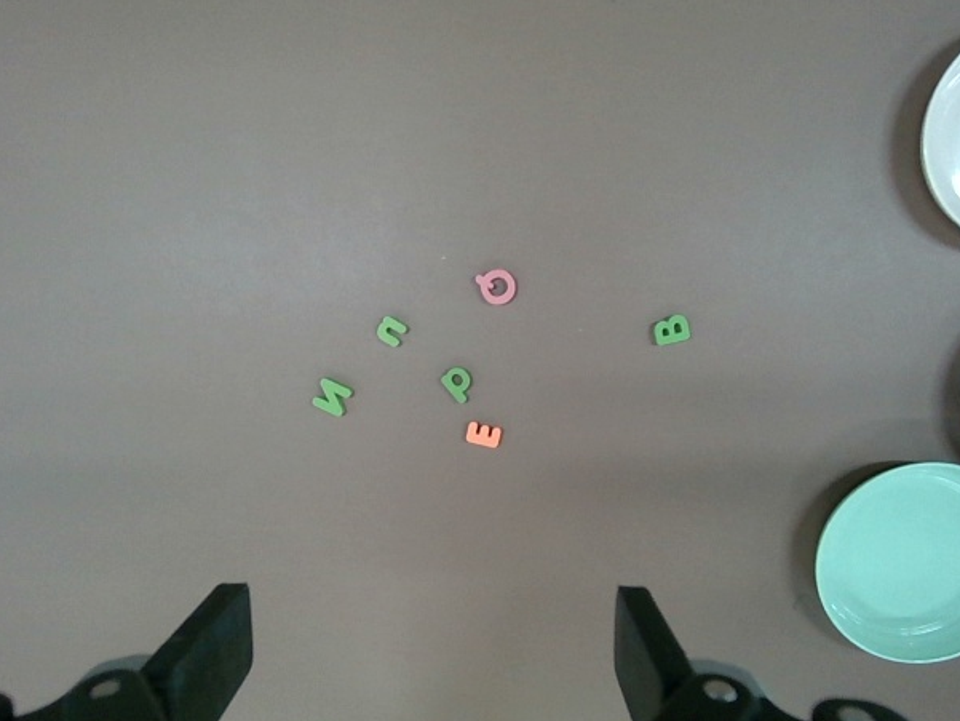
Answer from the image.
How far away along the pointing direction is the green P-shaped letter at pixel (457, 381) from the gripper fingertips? 449 millimeters along the approach axis.
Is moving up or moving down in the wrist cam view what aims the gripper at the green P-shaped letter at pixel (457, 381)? I'd say up.
